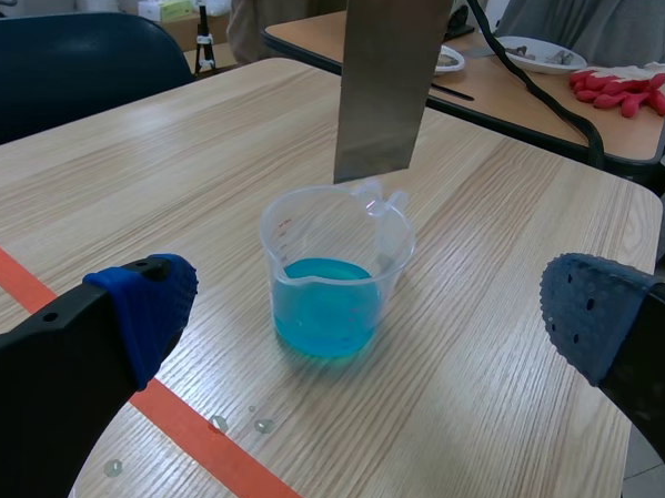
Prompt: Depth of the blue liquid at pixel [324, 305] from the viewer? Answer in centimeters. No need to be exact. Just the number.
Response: 26

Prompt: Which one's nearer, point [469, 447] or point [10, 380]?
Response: point [10, 380]

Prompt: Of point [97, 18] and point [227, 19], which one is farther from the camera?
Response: point [227, 19]

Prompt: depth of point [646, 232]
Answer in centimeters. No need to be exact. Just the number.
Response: 45

